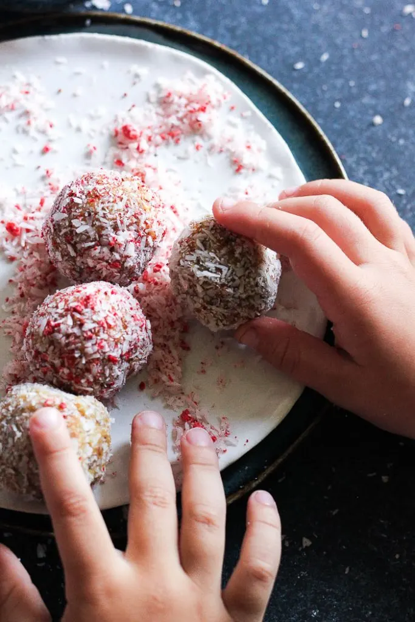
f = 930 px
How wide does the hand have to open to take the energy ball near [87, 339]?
The span of the energy ball near [87, 339] from edge to edge is 3.7 cm.
